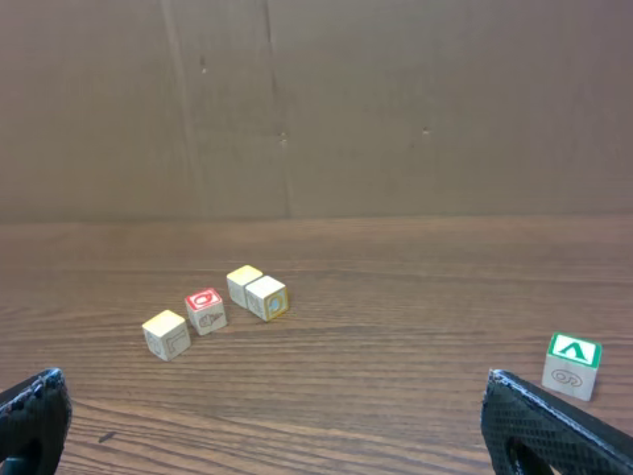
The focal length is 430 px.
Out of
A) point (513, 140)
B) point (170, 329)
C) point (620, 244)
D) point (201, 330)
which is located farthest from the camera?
point (513, 140)

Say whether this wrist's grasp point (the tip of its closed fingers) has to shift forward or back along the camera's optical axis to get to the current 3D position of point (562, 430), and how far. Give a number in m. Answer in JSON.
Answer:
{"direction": "back", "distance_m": 0.020}

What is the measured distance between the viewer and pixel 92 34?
58.3 cm

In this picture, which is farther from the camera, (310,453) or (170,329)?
(170,329)

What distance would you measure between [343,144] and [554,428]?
538 millimetres

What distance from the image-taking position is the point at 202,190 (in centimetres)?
65.7

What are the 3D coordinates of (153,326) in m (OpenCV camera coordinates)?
(-0.148, 0.081, 0.375)

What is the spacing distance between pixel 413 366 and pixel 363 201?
1.012ft

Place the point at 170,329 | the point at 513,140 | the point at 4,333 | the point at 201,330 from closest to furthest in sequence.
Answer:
the point at 170,329
the point at 201,330
the point at 4,333
the point at 513,140

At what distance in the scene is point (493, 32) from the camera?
50.7 cm

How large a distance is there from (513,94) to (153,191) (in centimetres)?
52.8

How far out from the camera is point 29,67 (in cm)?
62.2

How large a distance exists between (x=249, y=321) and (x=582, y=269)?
339 mm

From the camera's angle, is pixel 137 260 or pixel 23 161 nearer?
pixel 137 260

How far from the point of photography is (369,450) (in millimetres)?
286

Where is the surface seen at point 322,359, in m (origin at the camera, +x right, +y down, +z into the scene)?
(0.004, 0.104, 0.367)

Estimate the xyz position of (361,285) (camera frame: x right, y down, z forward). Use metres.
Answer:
(0.047, 0.051, 0.465)

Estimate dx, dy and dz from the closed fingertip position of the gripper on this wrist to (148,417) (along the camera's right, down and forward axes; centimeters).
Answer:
(-12.1, 10.6, 22.6)

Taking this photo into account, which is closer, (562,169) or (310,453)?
(310,453)

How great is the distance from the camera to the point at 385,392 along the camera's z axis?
33.0cm

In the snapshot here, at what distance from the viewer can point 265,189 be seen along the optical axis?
0.64 m

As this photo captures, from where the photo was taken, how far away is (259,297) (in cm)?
41.1

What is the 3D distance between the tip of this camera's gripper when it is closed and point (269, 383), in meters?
0.27

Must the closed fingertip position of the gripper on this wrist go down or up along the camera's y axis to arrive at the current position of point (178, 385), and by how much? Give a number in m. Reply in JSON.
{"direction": "down", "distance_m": 0.090}

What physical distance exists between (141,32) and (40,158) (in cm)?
30.3

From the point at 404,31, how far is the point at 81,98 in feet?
1.58

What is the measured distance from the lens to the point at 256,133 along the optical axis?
60.4 cm
